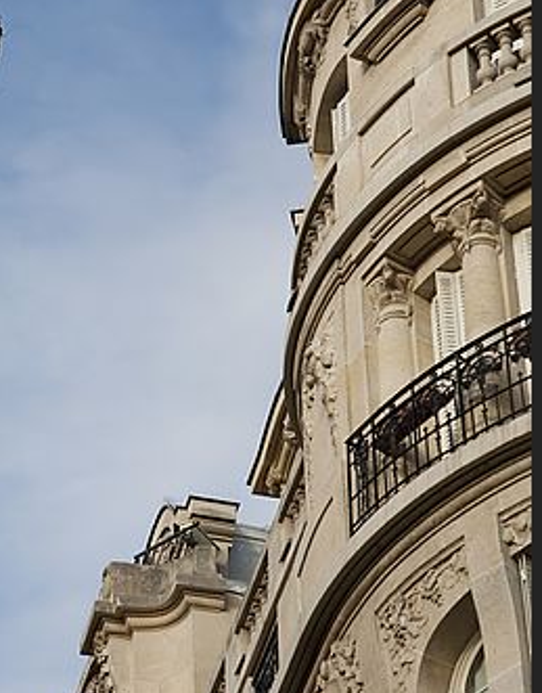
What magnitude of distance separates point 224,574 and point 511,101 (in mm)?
10803

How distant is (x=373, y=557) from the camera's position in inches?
707

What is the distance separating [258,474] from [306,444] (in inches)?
251

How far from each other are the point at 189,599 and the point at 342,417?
8.86 metres

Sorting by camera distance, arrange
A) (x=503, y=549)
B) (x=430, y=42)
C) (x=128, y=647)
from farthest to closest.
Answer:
(x=128, y=647)
(x=430, y=42)
(x=503, y=549)

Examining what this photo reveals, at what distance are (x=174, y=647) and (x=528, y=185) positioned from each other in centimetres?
1033

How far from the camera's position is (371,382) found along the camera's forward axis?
19.6m

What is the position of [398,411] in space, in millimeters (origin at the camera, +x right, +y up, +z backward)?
(838, -426, -18639)

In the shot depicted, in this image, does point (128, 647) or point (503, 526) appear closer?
point (503, 526)

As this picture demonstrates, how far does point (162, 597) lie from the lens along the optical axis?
28.4 m

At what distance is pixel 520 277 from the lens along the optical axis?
19.0 metres

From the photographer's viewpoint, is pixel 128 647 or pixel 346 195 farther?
pixel 128 647

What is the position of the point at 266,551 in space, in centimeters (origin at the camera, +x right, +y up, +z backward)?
(-3, -161, -2226)

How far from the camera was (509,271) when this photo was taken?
19047 millimetres

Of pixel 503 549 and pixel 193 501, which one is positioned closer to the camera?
pixel 503 549

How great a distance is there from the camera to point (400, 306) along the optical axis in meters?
19.8

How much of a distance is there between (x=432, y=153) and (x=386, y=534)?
3.02m

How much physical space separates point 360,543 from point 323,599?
60cm

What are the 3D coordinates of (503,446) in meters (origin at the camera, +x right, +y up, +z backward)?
(1.40, -0.60, -17.11)

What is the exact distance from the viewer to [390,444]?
60.8 ft

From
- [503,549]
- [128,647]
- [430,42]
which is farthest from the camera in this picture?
[128,647]

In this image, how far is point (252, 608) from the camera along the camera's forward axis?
22673 millimetres

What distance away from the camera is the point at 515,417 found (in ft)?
56.5
